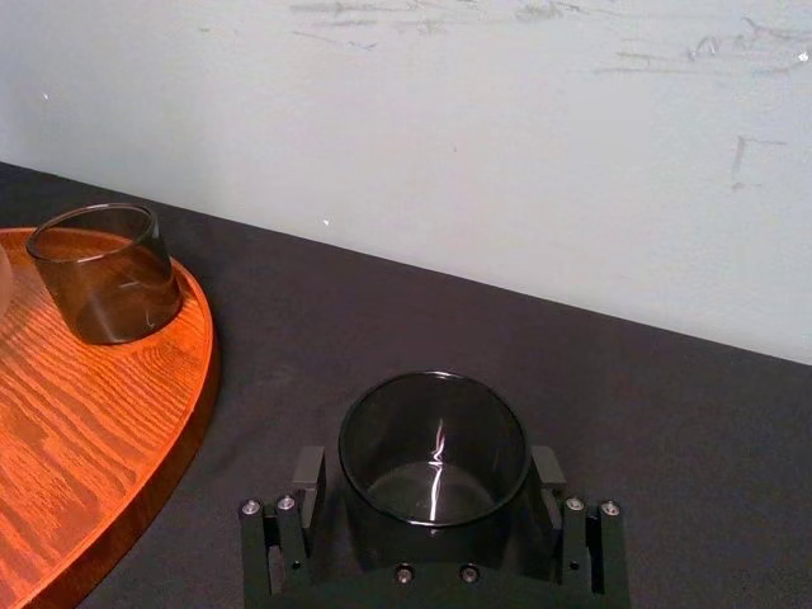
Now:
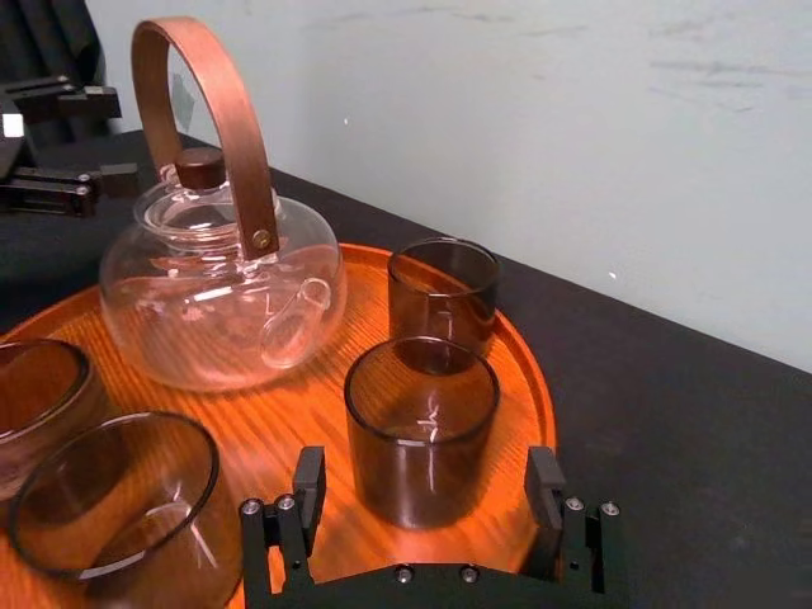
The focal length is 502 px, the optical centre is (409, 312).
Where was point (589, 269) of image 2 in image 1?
[304, 219]
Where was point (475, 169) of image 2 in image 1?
[180, 133]
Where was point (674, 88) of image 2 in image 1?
[313, 31]
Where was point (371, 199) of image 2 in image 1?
[98, 179]
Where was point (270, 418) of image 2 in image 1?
out of view
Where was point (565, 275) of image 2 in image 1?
[288, 229]
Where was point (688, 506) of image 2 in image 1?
[337, 419]
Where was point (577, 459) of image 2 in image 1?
[244, 398]
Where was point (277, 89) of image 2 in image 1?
out of view
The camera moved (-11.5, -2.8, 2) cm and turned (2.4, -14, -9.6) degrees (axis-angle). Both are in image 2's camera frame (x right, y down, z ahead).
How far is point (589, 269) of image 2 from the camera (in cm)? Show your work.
In image 1: (304, 219)
Lens distortion: small
Corrected for the turn = (304, 219) rotated by (-2.4, 14, 9.6) degrees = (443, 236)
Parallax in x = 443 - 589 = -146 px
Pixels from centre = 443 - 409 = 34 px
Depth = (focal length * move right - pixels from centre * move ahead) / parallax = (502 * (-11.5) - 34 * 2) / (-146) = (-5773 - 68) / (-146) = -5841 / (-146) = 40.0 cm
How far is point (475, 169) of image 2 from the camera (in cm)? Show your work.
In image 1: (180, 133)
Lens distortion: small
Corrected for the turn = (180, 133) rotated by (-2.4, 14, 9.6) degrees = (345, 145)
Parallax in x = 345 - 475 = -130 px
Pixels from centre = 345 - 409 = -64 px
Depth = (focal length * move right - pixels from centre * move ahead) / parallax = (502 * (-11.5) - (-64) * 2) / (-130) = (-5773 - (-128)) / (-130) = -5645 / (-130) = 43.4 cm
